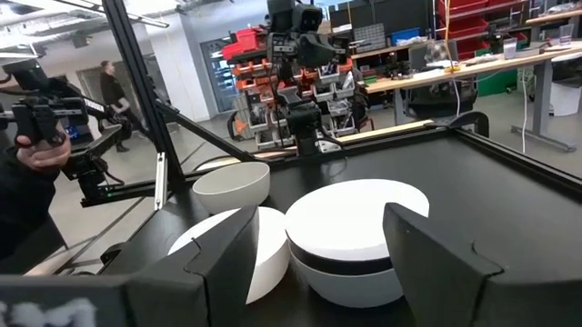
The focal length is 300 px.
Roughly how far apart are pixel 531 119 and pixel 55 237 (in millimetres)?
4982

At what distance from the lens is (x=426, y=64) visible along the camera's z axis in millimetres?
2930

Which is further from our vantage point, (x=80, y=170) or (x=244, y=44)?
(x=244, y=44)

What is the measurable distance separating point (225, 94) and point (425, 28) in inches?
135.93

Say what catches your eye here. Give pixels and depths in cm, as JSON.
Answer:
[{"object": "person", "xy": [36, 173], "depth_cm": 51.9}]

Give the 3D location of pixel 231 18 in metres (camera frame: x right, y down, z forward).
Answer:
(-1.066, -2.582, 5.134)

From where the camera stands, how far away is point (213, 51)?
524.5 cm

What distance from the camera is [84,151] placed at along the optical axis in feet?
2.631

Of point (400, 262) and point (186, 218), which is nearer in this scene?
point (400, 262)

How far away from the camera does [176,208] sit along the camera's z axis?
2.289 feet

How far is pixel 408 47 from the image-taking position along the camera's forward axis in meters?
3.124

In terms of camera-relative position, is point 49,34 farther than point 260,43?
Yes

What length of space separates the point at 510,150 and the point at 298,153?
47.5cm

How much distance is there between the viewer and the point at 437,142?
0.751m

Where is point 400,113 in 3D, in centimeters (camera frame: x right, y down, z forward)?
(111.7, -53.8, 301.6)

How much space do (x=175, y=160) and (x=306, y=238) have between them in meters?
0.611

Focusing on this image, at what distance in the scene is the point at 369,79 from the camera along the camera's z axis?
2796 millimetres

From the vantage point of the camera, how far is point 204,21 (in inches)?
201.93
